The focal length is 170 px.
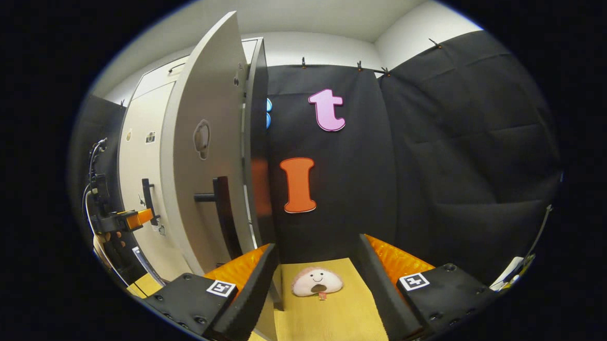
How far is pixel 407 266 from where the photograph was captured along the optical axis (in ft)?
0.24

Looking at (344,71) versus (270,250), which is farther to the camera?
(344,71)

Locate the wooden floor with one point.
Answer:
[338, 325]

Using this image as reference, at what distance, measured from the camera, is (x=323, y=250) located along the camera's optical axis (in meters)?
0.48

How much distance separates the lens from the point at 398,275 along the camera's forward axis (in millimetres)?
65

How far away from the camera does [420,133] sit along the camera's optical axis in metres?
0.44

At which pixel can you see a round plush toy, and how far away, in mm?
(317,282), 341 mm

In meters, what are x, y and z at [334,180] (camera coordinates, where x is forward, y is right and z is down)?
(0.497, 0.094, 0.036)

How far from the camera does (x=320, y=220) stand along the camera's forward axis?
487 millimetres

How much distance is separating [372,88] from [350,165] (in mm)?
373

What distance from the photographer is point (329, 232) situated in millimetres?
489

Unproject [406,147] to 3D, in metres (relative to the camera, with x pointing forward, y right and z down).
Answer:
(0.510, 0.371, -0.098)

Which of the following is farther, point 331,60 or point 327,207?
point 331,60

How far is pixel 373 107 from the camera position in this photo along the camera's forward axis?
0.54 meters

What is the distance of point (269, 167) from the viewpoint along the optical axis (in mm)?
476

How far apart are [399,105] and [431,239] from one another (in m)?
0.57

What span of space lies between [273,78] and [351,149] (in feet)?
1.26

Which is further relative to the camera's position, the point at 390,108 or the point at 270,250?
the point at 390,108

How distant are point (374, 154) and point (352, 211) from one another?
23.2 centimetres
